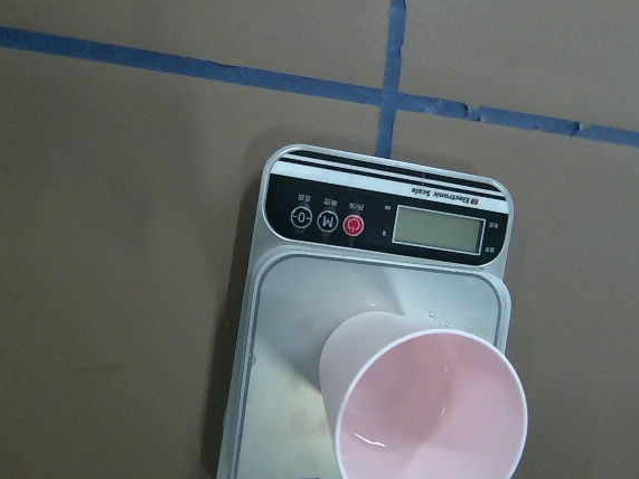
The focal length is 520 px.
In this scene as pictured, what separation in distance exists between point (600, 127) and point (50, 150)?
0.328m

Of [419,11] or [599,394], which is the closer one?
[419,11]

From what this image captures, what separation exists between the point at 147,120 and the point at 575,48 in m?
0.264

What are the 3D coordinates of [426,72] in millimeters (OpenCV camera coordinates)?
(64, -99, 307)

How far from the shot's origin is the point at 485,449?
220 mm

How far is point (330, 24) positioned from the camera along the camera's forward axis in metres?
0.294

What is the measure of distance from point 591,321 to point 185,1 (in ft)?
1.041

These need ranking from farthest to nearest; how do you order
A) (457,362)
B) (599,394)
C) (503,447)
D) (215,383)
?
(599,394) → (215,383) → (457,362) → (503,447)

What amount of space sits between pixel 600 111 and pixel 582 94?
0.055 feet

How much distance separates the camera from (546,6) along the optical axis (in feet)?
1.041

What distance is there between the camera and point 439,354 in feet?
0.832

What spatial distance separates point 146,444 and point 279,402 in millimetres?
84

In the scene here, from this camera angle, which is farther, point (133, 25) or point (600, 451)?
point (600, 451)

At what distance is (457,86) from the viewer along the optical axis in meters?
0.311

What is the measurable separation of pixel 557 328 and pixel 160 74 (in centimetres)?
28.8

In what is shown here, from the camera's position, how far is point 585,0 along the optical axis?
0.322 metres

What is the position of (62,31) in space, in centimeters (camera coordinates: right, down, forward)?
(-13.3, -10.8, 27.0)

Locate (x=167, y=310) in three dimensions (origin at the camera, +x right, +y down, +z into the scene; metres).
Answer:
(-0.084, 0.039, 0.291)

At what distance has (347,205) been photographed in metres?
0.286

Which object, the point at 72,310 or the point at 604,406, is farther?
the point at 604,406

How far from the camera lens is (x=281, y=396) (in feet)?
0.897

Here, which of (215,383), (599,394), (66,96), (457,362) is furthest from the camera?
(599,394)

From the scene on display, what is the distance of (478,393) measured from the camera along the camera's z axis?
228mm
